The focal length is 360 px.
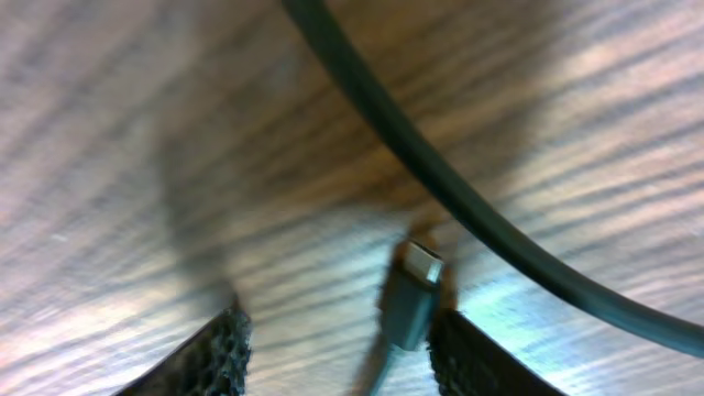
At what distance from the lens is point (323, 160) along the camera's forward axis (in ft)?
0.244

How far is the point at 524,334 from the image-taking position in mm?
97

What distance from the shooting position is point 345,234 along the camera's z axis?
3.31 inches

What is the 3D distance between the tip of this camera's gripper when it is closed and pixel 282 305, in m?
0.019

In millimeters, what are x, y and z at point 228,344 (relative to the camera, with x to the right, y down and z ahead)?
(-27, 33, 79)

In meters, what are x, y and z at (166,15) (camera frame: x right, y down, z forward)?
(-0.032, -0.032, 0.062)

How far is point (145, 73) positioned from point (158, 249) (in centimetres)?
4.3

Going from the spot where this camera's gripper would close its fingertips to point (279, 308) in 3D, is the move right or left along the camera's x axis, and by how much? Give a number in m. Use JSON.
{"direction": "left", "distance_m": 0.018}

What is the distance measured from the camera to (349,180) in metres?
0.077

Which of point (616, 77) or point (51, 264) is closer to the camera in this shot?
point (616, 77)

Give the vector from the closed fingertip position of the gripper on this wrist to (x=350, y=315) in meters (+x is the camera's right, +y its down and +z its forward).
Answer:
(0.001, -0.003, 0.002)

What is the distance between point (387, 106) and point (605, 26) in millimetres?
40

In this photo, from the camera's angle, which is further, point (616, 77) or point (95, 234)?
point (95, 234)

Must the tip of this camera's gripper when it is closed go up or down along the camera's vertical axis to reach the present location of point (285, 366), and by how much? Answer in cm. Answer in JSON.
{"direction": "down", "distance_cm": 1.8}

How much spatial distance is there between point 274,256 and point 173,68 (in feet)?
0.154

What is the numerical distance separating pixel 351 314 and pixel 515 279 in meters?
0.043

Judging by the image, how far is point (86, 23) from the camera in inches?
2.50

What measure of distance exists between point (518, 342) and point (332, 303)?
53 mm

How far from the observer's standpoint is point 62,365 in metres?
0.113

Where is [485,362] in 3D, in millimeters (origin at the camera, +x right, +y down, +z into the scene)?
(26, 32, 68)

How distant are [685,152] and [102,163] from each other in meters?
0.122

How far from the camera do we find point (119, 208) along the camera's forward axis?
0.083 m

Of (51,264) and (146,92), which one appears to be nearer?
(146,92)

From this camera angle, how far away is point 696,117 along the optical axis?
6.8cm

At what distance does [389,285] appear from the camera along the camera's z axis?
0.090 meters
